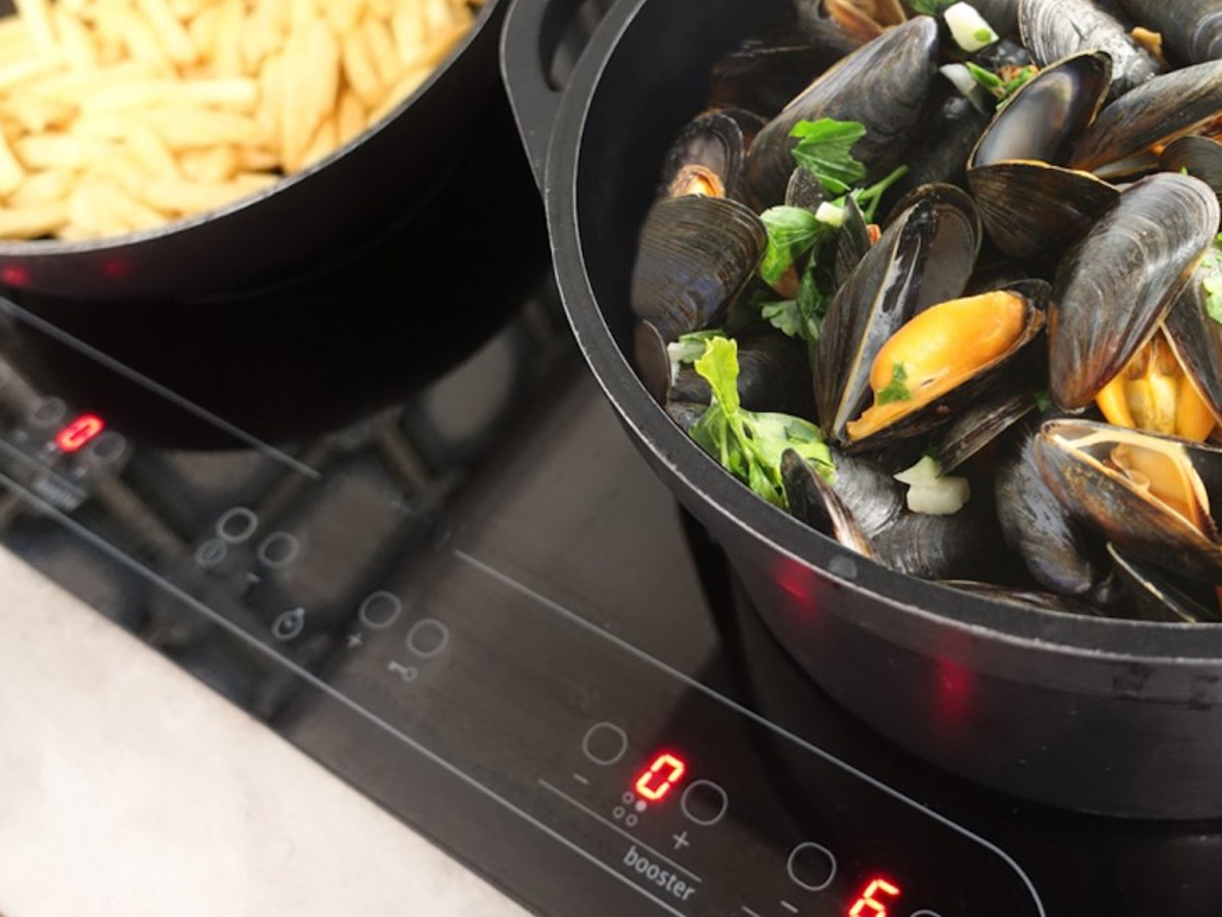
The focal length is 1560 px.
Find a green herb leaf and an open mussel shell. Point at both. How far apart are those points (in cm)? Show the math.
Green herb leaf: pixel (751, 428), depth ~ 36.3 cm
Open mussel shell: pixel (892, 296), depth ~ 36.6 cm
Difference across the image ~ 4.5 cm
Depth difference = 36.6 - 36.3 = 0.3 cm
Straight-line distance = sqrt(difference across the image**2 + depth difference**2) = sqrt(4.5**2 + 0.3**2) = 4.5 cm
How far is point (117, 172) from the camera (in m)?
0.523
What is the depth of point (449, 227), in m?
0.548
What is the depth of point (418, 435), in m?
0.485
